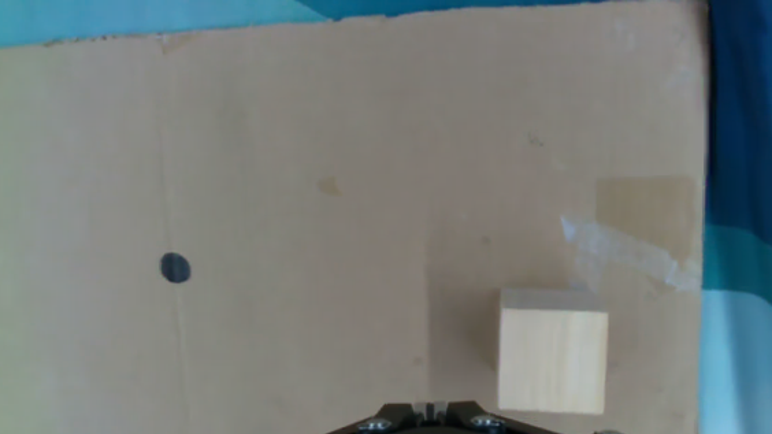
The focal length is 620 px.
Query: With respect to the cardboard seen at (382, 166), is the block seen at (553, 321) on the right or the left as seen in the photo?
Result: right
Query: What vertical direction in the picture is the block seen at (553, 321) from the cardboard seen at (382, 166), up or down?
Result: down
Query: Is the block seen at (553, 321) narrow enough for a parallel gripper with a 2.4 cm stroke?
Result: no
